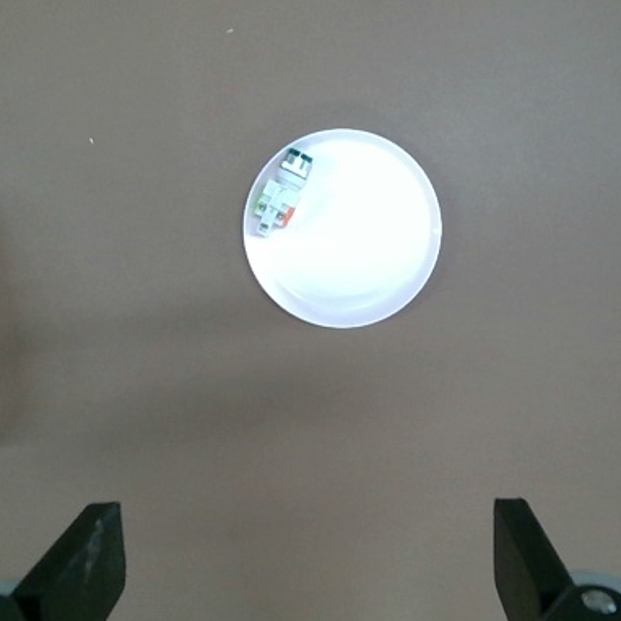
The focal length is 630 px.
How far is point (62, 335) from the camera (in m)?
0.619
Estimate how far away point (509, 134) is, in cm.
59.0
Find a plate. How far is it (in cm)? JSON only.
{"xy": [355, 252], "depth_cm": 60.2}
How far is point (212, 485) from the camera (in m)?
0.633
